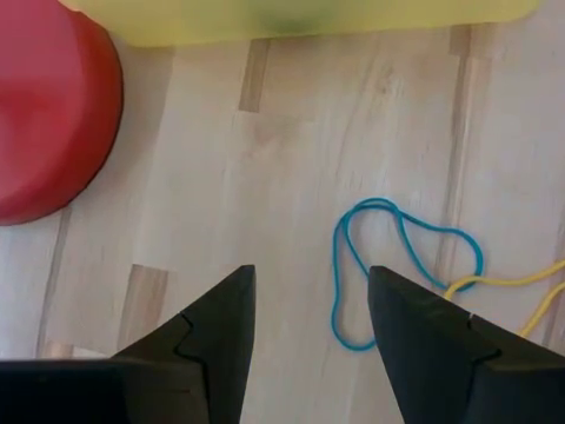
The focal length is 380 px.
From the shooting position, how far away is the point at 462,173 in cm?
19.9

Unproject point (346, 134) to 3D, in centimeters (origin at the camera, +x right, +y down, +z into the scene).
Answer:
(3.5, -4.2, 20.7)

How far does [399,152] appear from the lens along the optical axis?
0.20 meters

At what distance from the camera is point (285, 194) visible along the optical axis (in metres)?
0.21

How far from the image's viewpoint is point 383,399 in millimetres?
194

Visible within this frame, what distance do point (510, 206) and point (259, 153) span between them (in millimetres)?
134

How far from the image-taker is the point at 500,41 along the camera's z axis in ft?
0.67

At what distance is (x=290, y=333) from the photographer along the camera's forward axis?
202 mm

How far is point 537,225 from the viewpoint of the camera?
7.60 inches

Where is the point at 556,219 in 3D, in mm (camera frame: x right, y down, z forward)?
(138, 4, 192)

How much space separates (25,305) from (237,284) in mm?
193

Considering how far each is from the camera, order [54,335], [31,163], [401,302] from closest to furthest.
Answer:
[401,302], [31,163], [54,335]

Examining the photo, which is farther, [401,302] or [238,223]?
[238,223]

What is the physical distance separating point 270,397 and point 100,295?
4.35 inches

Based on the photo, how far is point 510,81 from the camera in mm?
200

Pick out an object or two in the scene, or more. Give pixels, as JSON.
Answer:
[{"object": "blue band", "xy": [403, 265]}]

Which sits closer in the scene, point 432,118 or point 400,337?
point 400,337

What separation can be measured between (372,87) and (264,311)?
0.13 meters
